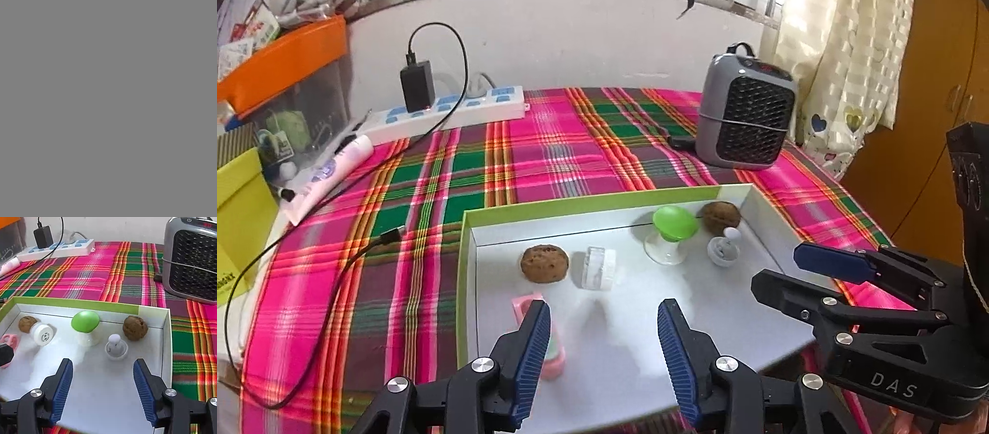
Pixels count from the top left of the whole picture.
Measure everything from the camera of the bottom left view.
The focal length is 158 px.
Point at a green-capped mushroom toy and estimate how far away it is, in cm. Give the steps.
Position in the image: (85, 325)
Opposite edges: (85, 310), (85, 346)
Size in the image = 346 - 310 = 36 px
True size: about 4.3 cm
Depth = focal length * true size / size in the image = 158 * 4.3 / 36 = 18.9 cm
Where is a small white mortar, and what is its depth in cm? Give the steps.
Position in the image: (116, 347)
Opposite edges: (107, 356), (124, 340)
Size in the image = sqrt((124 - 107)^2 + (356 - 340)^2) = 23 px
True size: about 2.5 cm
Depth = focal length * true size / size in the image = 158 * 2.5 / 23 = 17.2 cm
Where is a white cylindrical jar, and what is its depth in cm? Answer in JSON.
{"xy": [43, 333], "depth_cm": 18.9}
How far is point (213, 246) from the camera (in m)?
0.150
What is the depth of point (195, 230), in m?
0.152
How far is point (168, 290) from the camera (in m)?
0.237
